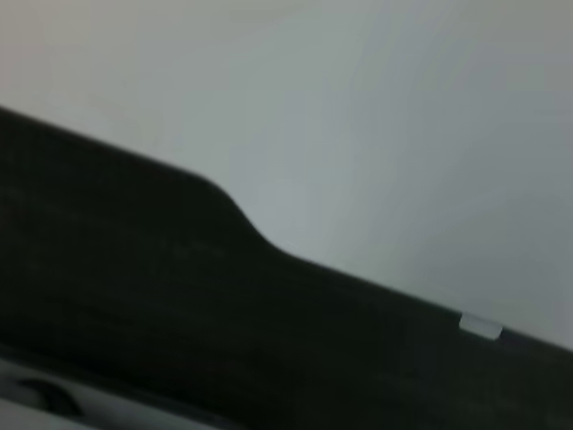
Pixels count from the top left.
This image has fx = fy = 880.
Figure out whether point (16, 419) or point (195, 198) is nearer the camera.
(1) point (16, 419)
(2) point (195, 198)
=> (1)
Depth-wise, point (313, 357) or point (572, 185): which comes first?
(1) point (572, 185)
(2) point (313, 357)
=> (1)
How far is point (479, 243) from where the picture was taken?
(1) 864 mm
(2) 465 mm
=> (2)
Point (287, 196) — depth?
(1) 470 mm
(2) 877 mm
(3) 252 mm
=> (1)
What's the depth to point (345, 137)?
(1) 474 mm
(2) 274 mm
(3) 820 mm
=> (1)
